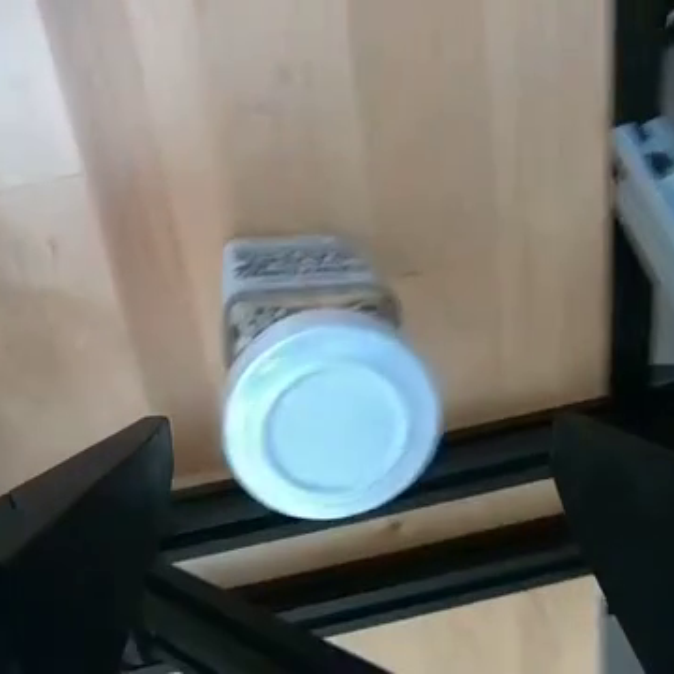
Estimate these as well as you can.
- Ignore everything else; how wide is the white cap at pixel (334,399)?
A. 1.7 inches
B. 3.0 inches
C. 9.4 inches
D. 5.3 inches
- A. 1.7 inches
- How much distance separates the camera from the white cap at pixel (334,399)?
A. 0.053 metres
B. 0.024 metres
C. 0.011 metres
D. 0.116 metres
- D. 0.116 metres
